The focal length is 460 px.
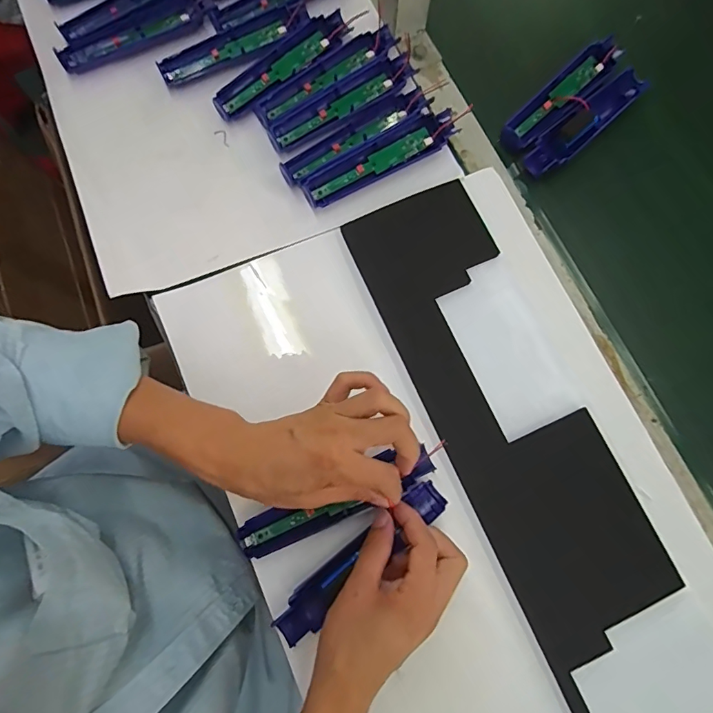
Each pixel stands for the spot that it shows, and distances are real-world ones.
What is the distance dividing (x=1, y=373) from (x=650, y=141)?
63.2 centimetres

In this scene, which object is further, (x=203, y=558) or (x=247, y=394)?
(x=247, y=394)

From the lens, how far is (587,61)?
0.508 m

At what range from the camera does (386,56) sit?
0.490 m

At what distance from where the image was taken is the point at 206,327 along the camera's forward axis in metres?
0.478

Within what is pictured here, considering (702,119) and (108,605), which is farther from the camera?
(702,119)

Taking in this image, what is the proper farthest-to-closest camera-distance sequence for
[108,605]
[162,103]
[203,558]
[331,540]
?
[162,103] > [203,558] > [331,540] > [108,605]

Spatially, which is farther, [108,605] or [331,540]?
[331,540]

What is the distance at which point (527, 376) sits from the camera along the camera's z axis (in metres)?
0.431

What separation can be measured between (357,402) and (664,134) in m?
0.450

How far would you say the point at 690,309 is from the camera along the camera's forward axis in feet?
1.562

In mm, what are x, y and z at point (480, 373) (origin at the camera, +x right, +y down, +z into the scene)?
(118, 16, 436)

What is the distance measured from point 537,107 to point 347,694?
22.38 inches

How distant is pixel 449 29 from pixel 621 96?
1.491 ft

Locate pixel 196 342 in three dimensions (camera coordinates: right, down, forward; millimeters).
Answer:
(-168, -15, 481)

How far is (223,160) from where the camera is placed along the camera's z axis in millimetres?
477

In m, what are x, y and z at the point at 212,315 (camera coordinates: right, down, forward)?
(-0.148, -0.042, 0.474)

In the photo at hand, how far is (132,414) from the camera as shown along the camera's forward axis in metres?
0.332

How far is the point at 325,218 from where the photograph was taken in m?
0.457

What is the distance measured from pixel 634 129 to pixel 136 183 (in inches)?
21.32

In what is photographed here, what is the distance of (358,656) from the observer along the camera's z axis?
0.307 m

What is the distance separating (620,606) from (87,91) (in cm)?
71.9

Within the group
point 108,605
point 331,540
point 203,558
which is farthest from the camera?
point 203,558
